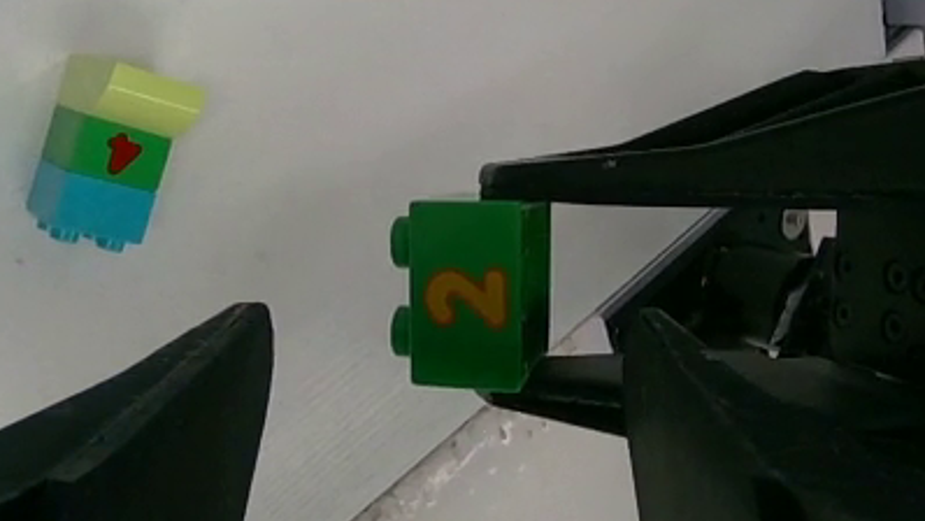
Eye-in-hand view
The forward distance from the fingertips along the tool axis to the small green brick at x=94, y=147 is 0.124 m.
Relative to the gripper, the small green brick at x=94, y=147 is on the left.
